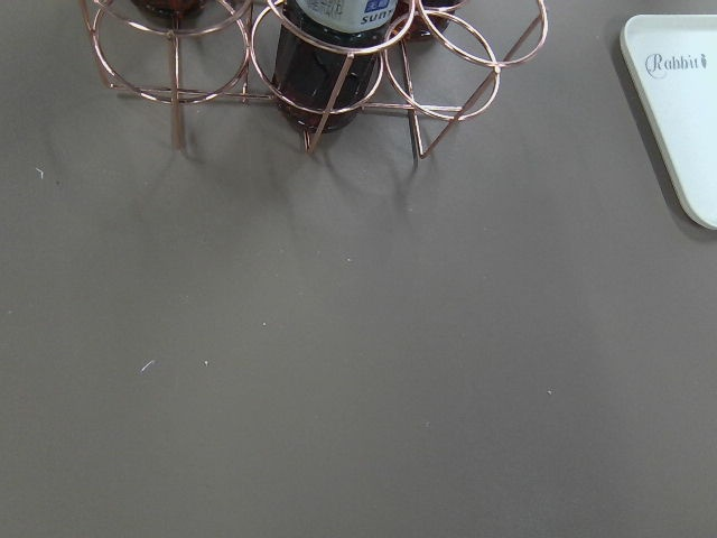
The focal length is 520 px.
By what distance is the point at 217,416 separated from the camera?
0.32 metres

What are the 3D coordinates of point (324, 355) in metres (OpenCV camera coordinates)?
(-0.023, 0.055, 0.344)

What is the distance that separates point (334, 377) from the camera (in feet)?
1.12

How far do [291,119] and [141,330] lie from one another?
0.592ft

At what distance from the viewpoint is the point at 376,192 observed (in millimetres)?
387

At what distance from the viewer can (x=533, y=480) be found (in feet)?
1.20

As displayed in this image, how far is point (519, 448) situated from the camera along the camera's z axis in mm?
367

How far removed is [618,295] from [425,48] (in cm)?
25.9

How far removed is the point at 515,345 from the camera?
15.25 inches

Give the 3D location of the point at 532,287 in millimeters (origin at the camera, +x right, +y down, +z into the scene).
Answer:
(135, 12, 405)

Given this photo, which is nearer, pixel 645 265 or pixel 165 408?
pixel 165 408

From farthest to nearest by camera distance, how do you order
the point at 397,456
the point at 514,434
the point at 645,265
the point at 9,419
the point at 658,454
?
the point at 645,265
the point at 658,454
the point at 514,434
the point at 397,456
the point at 9,419

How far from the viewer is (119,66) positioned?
0.35 metres

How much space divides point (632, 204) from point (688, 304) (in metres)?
0.10

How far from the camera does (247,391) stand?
32.5 centimetres

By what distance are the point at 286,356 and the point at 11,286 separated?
16.5 centimetres

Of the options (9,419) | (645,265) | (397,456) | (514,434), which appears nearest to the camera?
(9,419)

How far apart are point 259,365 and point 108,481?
10.4 cm

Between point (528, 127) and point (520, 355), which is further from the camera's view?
point (528, 127)

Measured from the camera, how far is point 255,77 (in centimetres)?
38.1

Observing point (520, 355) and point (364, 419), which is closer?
point (364, 419)

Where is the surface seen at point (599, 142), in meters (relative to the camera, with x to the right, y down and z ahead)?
(0.214, -0.115, 0.463)

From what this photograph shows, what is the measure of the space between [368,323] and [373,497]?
4.37 inches
